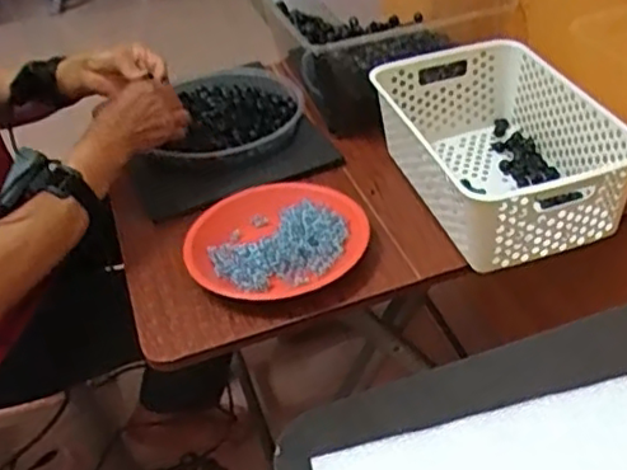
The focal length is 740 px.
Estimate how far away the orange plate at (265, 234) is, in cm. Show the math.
Endpoints: (183, 259), (370, 227)
True size: about 21.2 cm
Size in pixels = sqrt((370 - 183)^2 + (259 - 227)^2) = 190 px
Depth = focal length * true size / size in pixels = 740 * 21.2 / 190 = 82.6 cm
